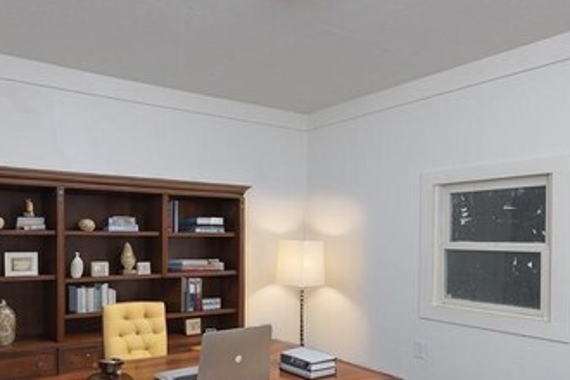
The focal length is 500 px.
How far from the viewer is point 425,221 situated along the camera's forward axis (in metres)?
3.75

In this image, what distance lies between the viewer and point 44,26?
2.87 metres

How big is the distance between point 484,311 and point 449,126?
4.32 feet

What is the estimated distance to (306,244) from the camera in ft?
14.1

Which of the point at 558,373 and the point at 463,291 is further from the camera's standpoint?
the point at 463,291

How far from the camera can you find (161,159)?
4.01 m

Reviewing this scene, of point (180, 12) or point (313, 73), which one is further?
point (313, 73)

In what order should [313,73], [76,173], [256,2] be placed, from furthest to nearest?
1. [313,73]
2. [76,173]
3. [256,2]

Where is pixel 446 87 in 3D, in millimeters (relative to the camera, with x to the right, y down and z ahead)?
(1141, -716, 3703)

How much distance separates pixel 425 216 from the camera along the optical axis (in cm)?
376

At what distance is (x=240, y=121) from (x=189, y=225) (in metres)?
1.14

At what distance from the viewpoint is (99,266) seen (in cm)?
340

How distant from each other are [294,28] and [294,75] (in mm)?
819

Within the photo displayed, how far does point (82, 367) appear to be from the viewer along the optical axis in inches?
119

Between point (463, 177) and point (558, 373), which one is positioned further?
point (463, 177)

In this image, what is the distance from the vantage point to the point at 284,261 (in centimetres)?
428

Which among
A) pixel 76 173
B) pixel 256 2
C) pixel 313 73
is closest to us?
pixel 256 2

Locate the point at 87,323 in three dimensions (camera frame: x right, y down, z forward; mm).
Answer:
(-1453, 984, 3468)

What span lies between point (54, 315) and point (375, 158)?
2.73 meters

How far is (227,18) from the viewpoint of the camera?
9.22ft

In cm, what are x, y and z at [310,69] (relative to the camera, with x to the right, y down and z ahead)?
(17, -84, 366)

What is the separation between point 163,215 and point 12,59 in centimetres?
144

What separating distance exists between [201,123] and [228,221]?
877 millimetres
